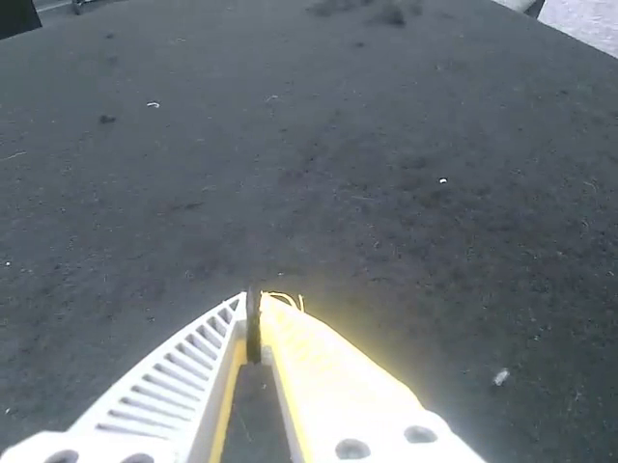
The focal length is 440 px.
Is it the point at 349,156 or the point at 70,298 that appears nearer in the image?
the point at 70,298

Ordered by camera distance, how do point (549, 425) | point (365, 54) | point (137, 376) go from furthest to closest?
point (365, 54)
point (549, 425)
point (137, 376)

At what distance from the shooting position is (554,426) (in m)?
0.179

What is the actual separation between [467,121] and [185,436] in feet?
0.870

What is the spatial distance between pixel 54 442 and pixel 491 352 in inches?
7.01

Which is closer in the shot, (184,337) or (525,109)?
(184,337)

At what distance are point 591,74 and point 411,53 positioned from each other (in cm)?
12.9

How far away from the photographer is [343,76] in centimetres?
30.6

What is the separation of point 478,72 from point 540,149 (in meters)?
0.079

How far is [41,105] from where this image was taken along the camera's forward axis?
0.901 ft

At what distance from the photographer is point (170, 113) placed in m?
0.277

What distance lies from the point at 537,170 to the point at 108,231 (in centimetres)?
24.3

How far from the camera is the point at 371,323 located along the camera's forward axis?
0.201 metres

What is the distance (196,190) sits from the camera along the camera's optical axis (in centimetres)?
24.1

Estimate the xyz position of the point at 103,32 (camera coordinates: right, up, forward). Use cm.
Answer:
(-14.2, 14.3, 32.4)

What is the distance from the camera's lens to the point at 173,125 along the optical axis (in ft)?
0.886

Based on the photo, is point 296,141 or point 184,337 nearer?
point 184,337

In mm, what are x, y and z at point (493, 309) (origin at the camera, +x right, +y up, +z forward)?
(93, -39, 208)

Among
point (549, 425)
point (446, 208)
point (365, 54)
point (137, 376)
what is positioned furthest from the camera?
point (365, 54)

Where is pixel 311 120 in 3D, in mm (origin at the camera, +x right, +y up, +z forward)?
(9, 67, 279)

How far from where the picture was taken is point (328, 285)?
0.692ft

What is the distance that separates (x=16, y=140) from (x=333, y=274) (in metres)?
0.200

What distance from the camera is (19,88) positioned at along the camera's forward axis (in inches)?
11.18
